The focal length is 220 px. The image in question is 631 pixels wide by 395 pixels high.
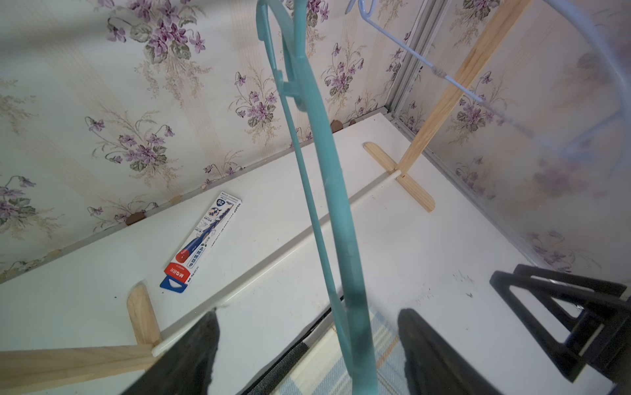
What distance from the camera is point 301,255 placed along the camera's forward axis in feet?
1.476

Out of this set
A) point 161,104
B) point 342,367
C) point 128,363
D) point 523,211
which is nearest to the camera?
point 128,363

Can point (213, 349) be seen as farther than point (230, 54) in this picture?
No

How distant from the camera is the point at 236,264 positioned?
43.3 cm

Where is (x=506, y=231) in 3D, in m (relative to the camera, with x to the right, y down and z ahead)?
(0.501, 0.088, 0.569)

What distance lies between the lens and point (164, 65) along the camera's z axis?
0.333m

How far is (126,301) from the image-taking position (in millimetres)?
390

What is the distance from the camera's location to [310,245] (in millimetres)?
462

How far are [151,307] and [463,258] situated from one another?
61.2 centimetres

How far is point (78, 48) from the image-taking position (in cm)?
27.2

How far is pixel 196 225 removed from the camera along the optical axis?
450mm

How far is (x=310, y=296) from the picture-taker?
1.362ft

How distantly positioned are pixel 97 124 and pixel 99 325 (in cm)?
30.8

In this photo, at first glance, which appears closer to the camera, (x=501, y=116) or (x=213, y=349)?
(x=213, y=349)

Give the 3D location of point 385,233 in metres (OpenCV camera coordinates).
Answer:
(0.162, 0.080, 0.486)

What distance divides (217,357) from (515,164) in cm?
72.2

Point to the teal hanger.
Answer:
(340, 211)

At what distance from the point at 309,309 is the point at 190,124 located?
0.391 meters
